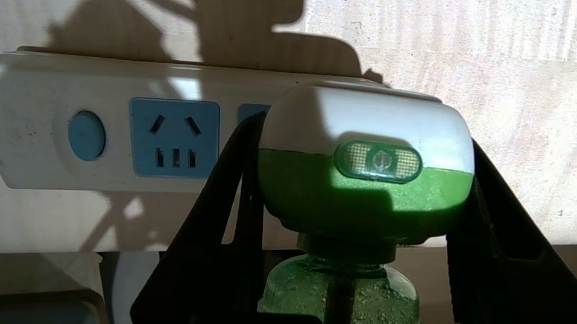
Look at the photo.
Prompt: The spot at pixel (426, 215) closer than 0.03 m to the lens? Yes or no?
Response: no

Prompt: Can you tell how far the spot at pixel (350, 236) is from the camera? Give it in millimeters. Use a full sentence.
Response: From the viewpoint of this photo, the spot at pixel (350, 236) is 87 mm away.

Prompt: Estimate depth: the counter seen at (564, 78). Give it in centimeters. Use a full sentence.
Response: The counter seen at (564, 78) has a depth from the camera of 19.7 cm.

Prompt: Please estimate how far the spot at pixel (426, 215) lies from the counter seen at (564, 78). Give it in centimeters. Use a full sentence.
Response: Going straight from the spot at pixel (426, 215) to the counter seen at (564, 78) covers 17.3 cm.

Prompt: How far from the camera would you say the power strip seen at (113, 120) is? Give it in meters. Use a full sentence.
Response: From where the picture was taken, the power strip seen at (113, 120) is about 0.165 m away.

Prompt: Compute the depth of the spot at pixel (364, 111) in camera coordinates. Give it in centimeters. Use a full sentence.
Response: The distance from the camera to the spot at pixel (364, 111) is 8.5 cm.

